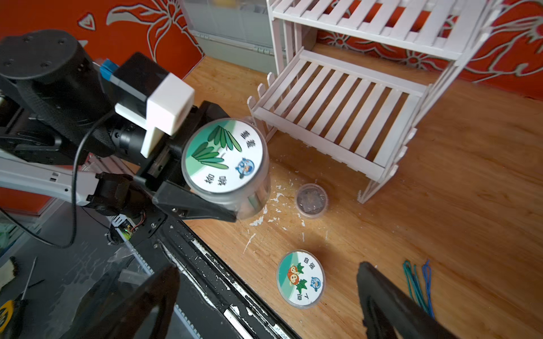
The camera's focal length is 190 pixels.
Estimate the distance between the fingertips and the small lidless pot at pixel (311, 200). Distance is 0.318 m.
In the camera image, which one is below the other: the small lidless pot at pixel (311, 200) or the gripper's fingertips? In the camera image, the gripper's fingertips are below the small lidless pot at pixel (311, 200).
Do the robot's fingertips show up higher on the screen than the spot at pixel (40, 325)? Yes.
